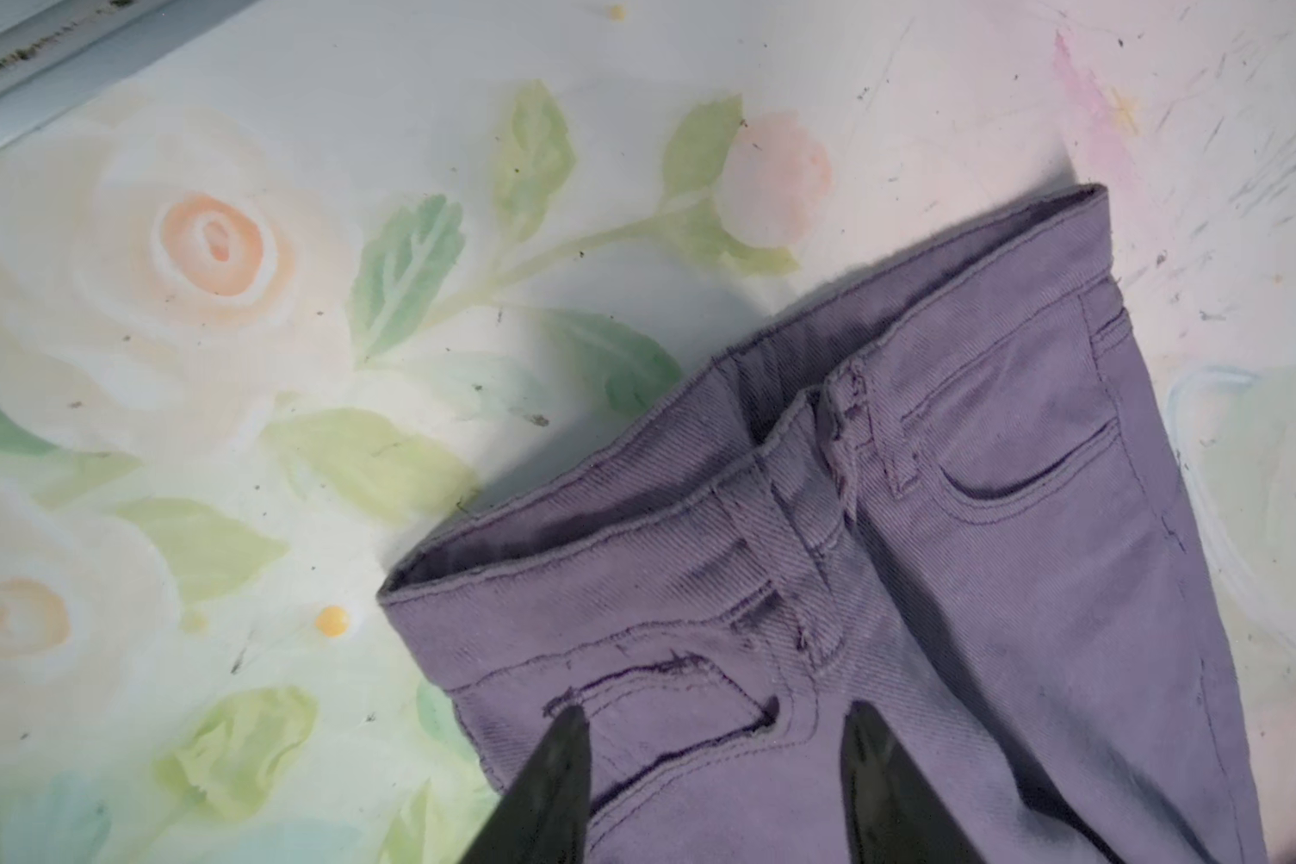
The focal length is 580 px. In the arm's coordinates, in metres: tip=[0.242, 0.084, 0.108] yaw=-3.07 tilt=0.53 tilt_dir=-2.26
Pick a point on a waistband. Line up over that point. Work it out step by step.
Waistband: at (697, 513)
Going straight down, the gripper lands at: (604, 552)
Offset right in the picture ≈ 0.027 m
Offset up in the picture ≈ 0.009 m
Picture right, in the arm's axes = (cos(yaw), sin(yaw)) = (cos(-3.07), sin(-3.07)) = (-0.997, -0.072)
Picture up, in the arm's axes = (-sin(yaw), cos(yaw)) = (0.072, -0.997)
Move = offset right · picture right + offset up · picture up = 0.027 · (-0.997, -0.072) + 0.009 · (0.072, -0.997) = (-0.026, -0.011) m
New position = tip + move = (0.242, 0.084) + (-0.026, -0.011) = (0.216, 0.073) m
Length of the move = √((-0.026)² + (-0.011)²) = 0.028 m
Already lined up (within 0.02 m)? 0.028 ≥ 0.02, so no
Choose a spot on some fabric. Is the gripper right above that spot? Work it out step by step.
Fabric: at (892, 517)
Going straight down, the gripper lands at: (604, 552)
Offset right in the picture ≈ 0.112 m
Offset up in the picture ≈ -0.007 m, ignoring height (the point only appears above the landing spot because of the viewpoint)
Picture right, in the arm's axes = (cos(yaw), sin(yaw)) = (cos(-3.07), sin(-3.07)) = (-0.997, -0.072)
Picture up, in the arm's axes = (-sin(yaw), cos(yaw)) = (0.072, -0.997)
Move = offset right · picture right + offset up · picture up = 0.112 · (-0.997, -0.072) + (-0.007) · (0.072, -0.997) = (-0.112, -0.001) m
New position = tip + move = (0.242, 0.084) + (-0.112, -0.001) = (0.130, 0.083) m
Length of the move = √((-0.112)² + (-0.001)²) = 0.112 m
Lined up (within 0.02 m)? 0.112 ≥ 0.02, so no
